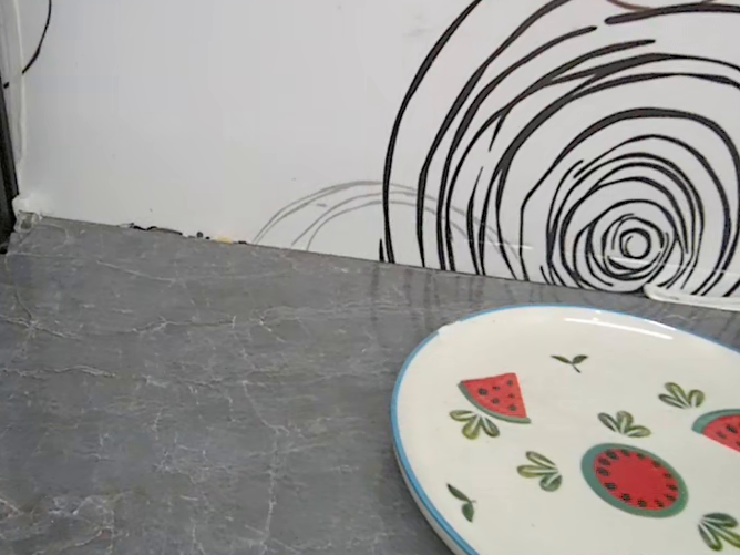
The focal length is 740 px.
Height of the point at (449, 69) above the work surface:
10.2 centimetres
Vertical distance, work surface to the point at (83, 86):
7.1 centimetres
